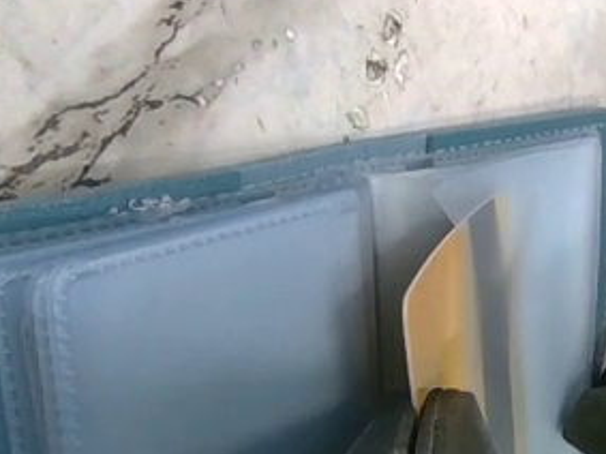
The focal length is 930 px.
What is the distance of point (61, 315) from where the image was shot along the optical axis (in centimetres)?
11.4

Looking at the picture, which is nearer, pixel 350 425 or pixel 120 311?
pixel 120 311

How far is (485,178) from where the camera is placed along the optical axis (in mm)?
167

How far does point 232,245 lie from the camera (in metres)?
0.130

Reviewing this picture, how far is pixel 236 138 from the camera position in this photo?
14.0cm

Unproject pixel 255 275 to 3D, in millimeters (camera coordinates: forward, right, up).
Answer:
(134, -6, -7)

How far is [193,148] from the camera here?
0.446 feet

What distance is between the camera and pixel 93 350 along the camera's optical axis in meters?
0.117

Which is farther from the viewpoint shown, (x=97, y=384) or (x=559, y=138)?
(x=559, y=138)

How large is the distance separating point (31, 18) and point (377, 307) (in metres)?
0.067

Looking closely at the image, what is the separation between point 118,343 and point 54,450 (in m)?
0.015

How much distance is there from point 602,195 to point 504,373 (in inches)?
1.89

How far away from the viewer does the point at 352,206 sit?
14.5 centimetres

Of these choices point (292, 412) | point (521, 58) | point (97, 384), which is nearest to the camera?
point (97, 384)

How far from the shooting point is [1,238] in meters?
0.117

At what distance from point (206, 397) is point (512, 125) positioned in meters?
0.083

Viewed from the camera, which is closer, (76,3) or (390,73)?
(76,3)

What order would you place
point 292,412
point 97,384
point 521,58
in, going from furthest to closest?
point 521,58 → point 292,412 → point 97,384

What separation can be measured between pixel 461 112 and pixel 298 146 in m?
0.038

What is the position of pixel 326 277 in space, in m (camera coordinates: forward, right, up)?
(0.143, 0.004, -0.008)

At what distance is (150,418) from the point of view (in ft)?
0.404

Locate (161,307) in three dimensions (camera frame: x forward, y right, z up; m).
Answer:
(0.123, -0.018, -0.010)
